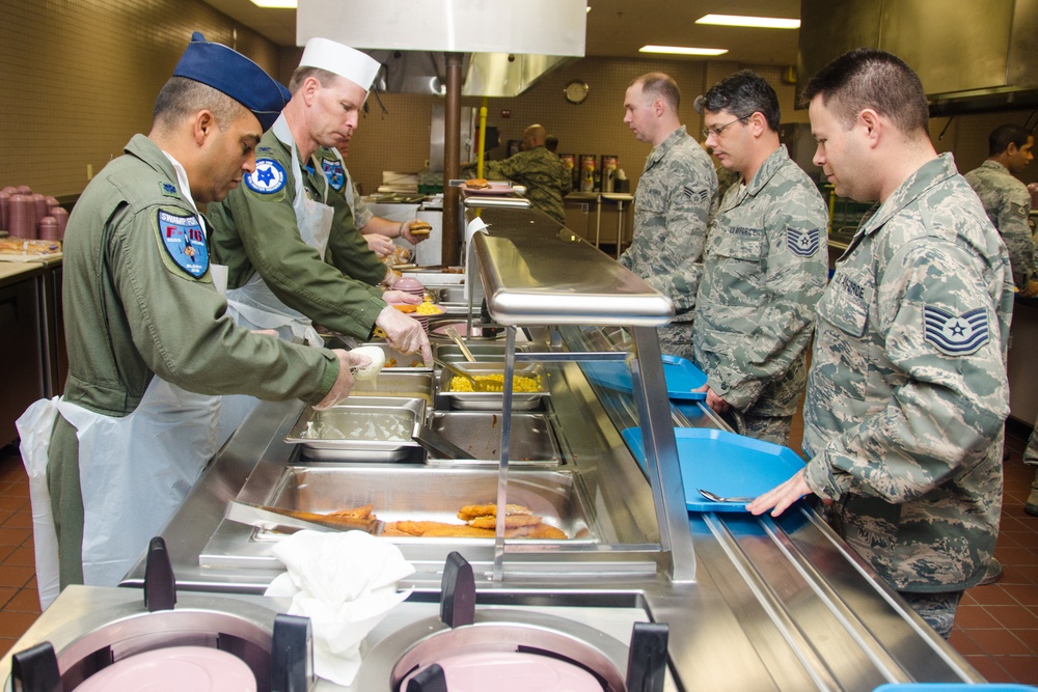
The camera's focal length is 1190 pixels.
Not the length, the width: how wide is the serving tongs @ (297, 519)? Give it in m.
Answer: roughly 0.03 m
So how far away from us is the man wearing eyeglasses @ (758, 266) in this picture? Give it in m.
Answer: roughly 2.98 m
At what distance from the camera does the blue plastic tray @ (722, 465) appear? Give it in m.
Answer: roughly 2.17 m
